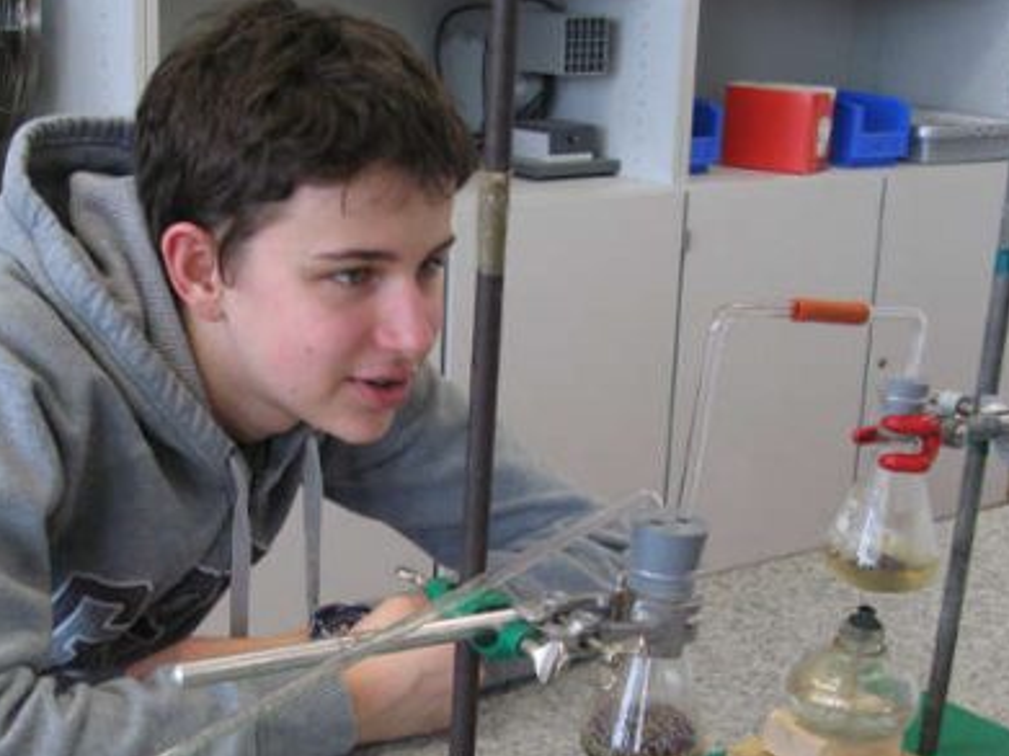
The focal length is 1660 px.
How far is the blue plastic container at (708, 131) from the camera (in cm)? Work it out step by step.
Endpoints: (708, 98), (703, 174)
Physical size ~ 13.7 cm
Size in pixels = sqrt((708 - 703)**2 + (174 - 98)**2) = 76 px
Depth = focal length * physical size / size in pixels = 1660 * 13.7 / 76 = 299.2 cm
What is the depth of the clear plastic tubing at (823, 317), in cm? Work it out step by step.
Endpoints: (677, 474), (929, 323)
Physical size ~ 17.1 cm
Size in pixels = sqrt((929 - 677)**2 + (474 - 323)**2) = 294 px
Depth = focal length * physical size / size in pixels = 1660 * 17.1 / 294 = 96.6 cm
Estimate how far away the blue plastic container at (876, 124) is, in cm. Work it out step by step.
Endpoints: (832, 128), (912, 128)
Physical size ~ 14.9 cm
Size in pixels = 912 - 832 = 80 px
Depth = focal length * physical size / size in pixels = 1660 * 14.9 / 80 = 309.2 cm
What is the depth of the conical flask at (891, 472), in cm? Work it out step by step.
Endpoints: (894, 377), (886, 594)
Physical size ~ 13.2 cm
Size in pixels = sqrt((894 - 886)**2 + (594 - 377)**2) = 217 px
Depth = focal length * physical size / size in pixels = 1660 * 13.2 / 217 = 101.0 cm
